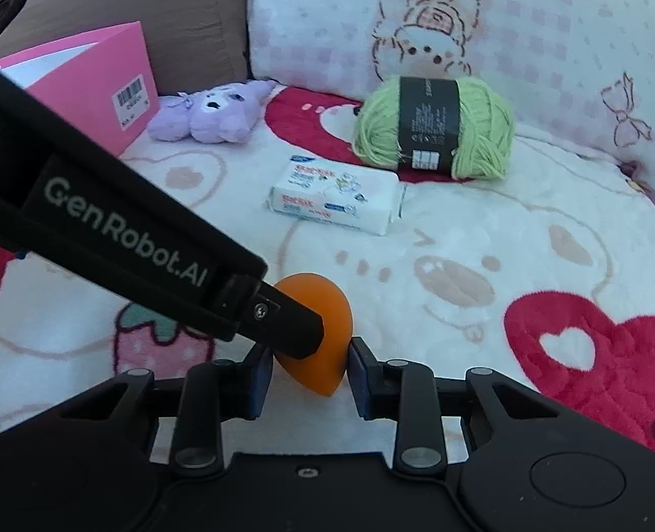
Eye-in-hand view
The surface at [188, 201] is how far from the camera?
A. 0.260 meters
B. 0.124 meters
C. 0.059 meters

A. 0.260 meters

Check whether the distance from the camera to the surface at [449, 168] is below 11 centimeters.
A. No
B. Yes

A. No

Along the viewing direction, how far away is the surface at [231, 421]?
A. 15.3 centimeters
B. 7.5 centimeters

A. 15.3 centimeters

